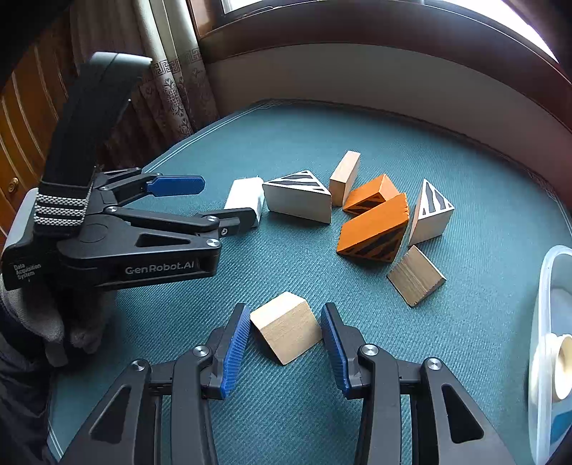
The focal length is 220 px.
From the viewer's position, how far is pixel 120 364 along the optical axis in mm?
116

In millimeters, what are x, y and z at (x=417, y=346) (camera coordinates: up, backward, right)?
(-56, -106, 77)

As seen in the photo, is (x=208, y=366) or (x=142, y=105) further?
(x=142, y=105)

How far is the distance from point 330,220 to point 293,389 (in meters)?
0.125

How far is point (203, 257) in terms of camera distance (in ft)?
0.330

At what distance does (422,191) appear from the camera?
0.145m

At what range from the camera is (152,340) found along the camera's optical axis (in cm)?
12.9

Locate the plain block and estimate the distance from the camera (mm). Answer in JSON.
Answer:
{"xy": [286, 326], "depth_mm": 111}

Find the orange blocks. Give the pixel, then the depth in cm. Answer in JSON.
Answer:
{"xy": [375, 229], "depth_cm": 13.4}

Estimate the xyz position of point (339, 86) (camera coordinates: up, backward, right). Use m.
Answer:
(0.369, -0.381, 0.116)

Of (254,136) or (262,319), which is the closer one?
(262,319)

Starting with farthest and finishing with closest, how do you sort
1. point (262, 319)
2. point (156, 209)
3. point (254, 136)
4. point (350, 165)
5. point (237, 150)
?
point (254, 136)
point (237, 150)
point (156, 209)
point (350, 165)
point (262, 319)

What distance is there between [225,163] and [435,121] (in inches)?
16.30

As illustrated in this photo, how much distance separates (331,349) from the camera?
93 millimetres

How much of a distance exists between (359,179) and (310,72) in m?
0.381

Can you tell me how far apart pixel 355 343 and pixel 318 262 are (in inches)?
3.09

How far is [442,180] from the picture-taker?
0.199m

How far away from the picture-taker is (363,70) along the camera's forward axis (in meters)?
0.321

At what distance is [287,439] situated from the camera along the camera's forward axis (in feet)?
0.277
